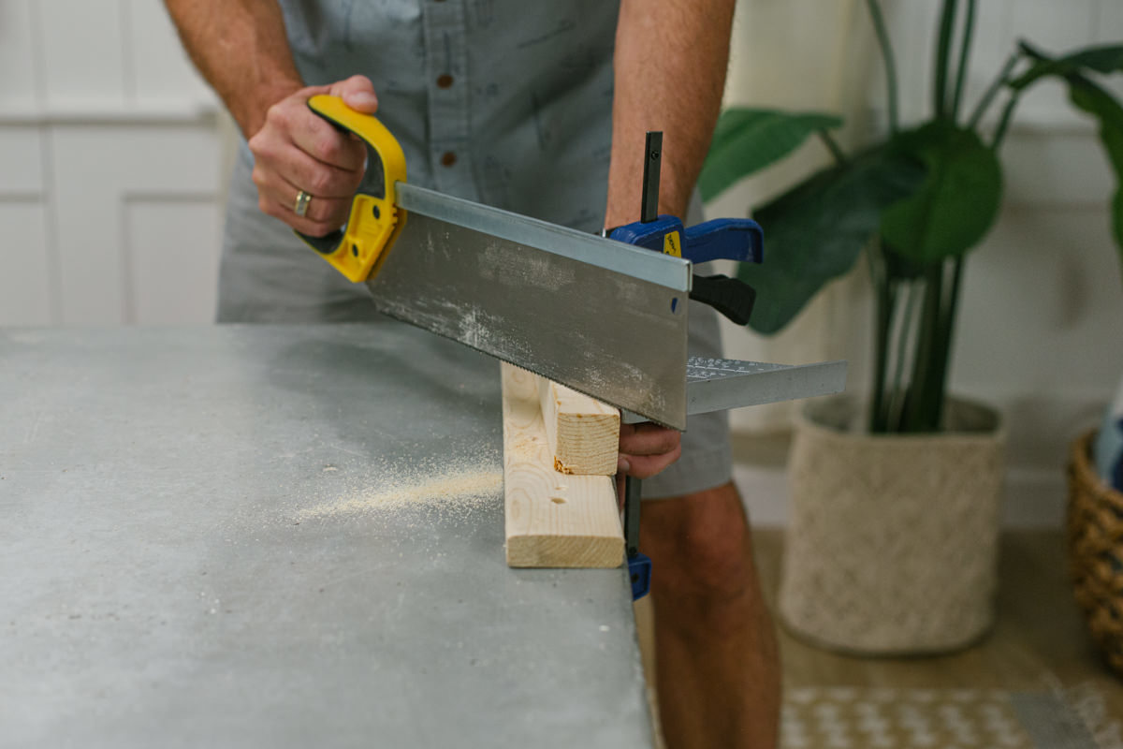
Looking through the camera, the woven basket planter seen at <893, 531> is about 2.34 m away.
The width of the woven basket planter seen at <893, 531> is 0.32 m.
